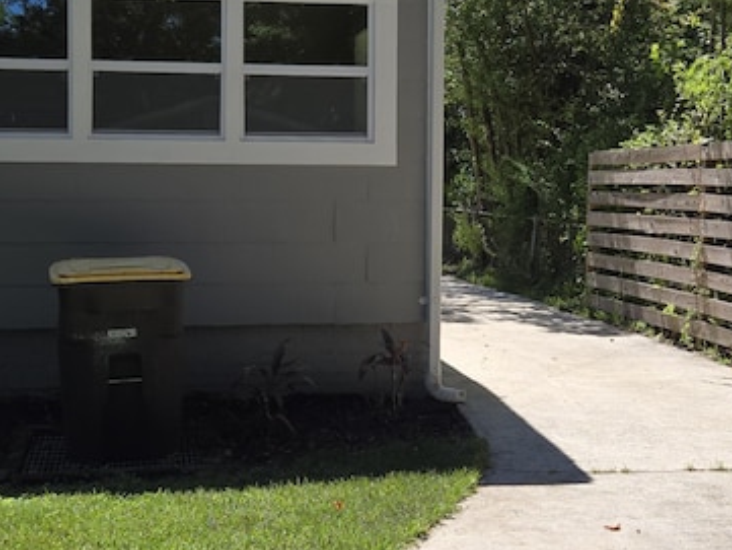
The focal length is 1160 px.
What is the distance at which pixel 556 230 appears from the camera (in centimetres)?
1536

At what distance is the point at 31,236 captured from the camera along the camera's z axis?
7463mm

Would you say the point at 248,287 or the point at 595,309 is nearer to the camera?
the point at 248,287

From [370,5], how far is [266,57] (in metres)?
0.79

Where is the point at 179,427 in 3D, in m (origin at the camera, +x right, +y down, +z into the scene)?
(-1.06, 0.87, 6.61)

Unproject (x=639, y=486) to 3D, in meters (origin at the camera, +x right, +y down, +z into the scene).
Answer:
(1.42, 1.09, 6.03)

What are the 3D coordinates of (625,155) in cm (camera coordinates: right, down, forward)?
(270, -125, 1199)

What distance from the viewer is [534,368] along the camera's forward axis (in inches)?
369

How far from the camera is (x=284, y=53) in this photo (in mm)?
7762

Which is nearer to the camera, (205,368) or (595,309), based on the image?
(205,368)

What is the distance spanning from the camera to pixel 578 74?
51.0ft

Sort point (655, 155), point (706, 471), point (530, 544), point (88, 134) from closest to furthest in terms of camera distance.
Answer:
point (530, 544) < point (706, 471) < point (88, 134) < point (655, 155)

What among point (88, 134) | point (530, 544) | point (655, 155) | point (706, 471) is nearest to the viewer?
point (530, 544)

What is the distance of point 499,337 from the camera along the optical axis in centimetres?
1103

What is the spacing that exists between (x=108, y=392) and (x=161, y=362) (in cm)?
33

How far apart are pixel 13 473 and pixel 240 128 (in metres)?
2.71

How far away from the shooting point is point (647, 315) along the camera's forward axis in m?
11.3

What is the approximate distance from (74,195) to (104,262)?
3.66 ft

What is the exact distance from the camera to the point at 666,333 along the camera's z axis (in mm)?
10880

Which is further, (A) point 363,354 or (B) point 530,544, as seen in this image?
(A) point 363,354

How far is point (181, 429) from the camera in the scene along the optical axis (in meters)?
6.87

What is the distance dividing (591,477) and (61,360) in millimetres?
2961

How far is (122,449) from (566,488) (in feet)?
7.89
